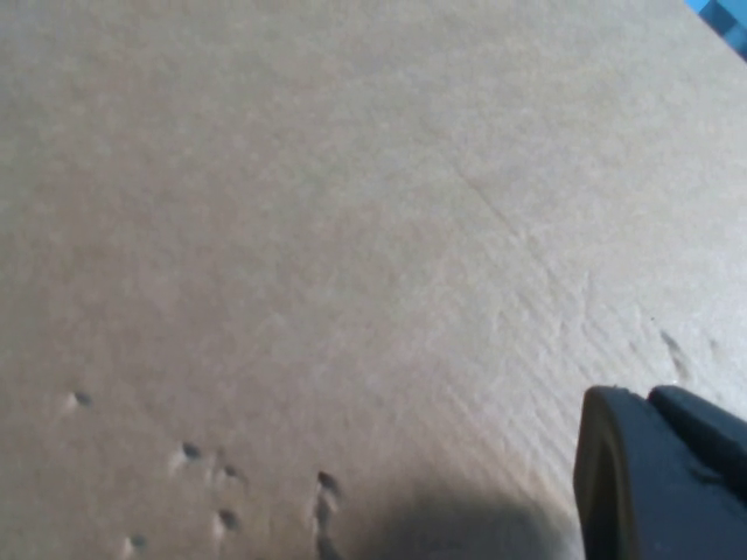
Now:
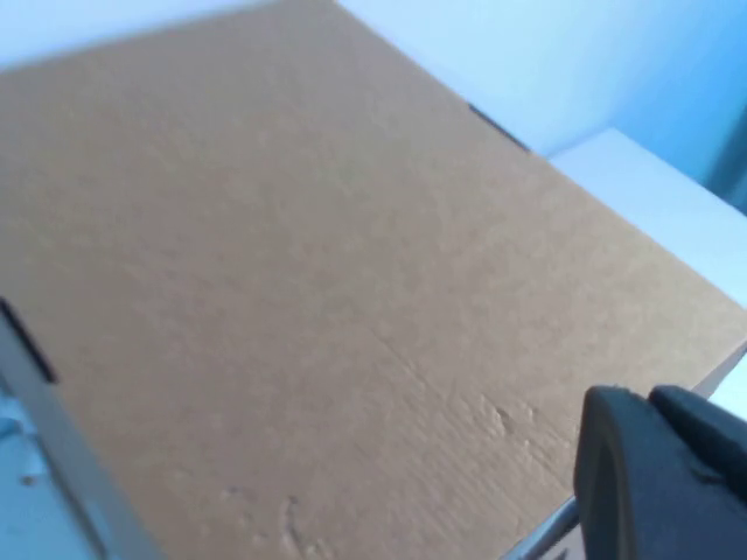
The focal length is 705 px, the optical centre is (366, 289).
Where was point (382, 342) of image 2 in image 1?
[472, 186]
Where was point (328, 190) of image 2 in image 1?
out of view
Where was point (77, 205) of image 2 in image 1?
out of view
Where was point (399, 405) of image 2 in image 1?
[511, 304]
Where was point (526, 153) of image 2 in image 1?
out of view
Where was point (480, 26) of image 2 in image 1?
out of view
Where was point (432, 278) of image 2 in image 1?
[539, 95]
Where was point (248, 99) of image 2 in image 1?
out of view
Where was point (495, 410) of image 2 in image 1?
[658, 333]
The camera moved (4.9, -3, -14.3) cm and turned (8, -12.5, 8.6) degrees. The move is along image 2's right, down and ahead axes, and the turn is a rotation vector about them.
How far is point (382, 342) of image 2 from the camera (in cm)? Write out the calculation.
Match in image 1: (472, 186)
Lens distortion: small
Corrected for the turn = (472, 186) rotated by (-8, 12.5, -8.6) degrees = (624, 255)
Shift in x = 624 - 382 = 242 px
Pixels from centre = 624 - 366 = 258 px
Depth = (focal length · move right - pixels from centre · move ahead) / shift = (705 · 4.9 - 258 · (-14.3)) / 242 = (3454.5 - (-3689.4)) / 242 = 7143.9 / 242 = 29.5 cm
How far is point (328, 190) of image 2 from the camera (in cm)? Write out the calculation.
Match in image 1: out of view, so can't triangulate
Depth by eye ≈ 34.7 cm
